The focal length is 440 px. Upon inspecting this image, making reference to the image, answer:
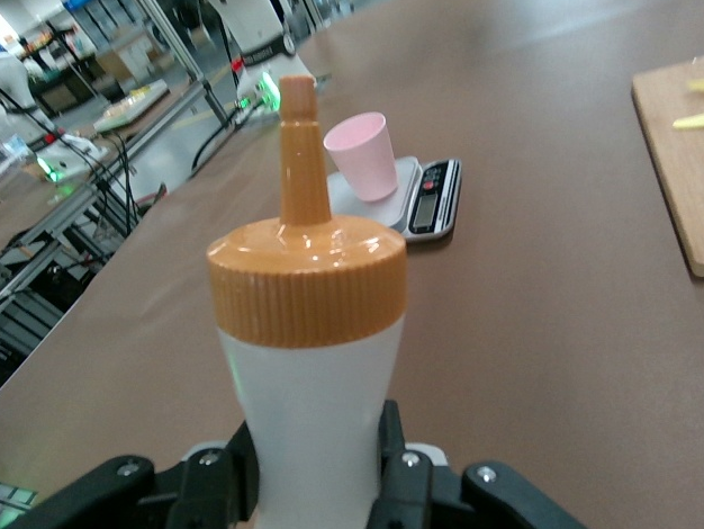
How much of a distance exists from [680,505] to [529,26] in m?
0.84

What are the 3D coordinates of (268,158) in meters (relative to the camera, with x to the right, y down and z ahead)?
(-0.169, -0.214, 0.879)

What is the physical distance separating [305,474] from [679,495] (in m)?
0.26

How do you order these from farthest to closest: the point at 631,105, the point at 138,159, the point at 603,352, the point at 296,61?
the point at 138,159
the point at 296,61
the point at 631,105
the point at 603,352

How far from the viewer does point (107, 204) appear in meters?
1.49

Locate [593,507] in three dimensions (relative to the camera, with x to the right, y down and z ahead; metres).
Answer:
(0.148, 0.148, 0.261)

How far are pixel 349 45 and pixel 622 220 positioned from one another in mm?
1054

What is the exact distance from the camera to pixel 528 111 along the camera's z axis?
608 millimetres

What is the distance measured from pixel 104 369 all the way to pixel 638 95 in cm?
76.0

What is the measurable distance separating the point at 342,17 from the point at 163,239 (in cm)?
116.0

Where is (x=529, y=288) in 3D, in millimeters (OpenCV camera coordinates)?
(162, 22, 395)

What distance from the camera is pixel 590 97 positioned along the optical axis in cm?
57.1

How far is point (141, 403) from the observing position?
50.6cm

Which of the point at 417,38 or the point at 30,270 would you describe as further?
the point at 30,270

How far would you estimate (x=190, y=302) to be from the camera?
0.62 m

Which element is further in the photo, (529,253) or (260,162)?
(260,162)

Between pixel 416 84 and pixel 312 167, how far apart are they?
81.6 cm

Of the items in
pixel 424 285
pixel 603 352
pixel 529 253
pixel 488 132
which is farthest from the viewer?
pixel 488 132

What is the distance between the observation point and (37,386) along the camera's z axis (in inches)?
24.69

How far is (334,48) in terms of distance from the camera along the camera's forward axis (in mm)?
1287

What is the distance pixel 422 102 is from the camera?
77.1cm

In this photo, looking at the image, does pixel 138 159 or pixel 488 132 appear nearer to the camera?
pixel 488 132

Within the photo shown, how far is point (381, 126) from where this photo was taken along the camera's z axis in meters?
0.51
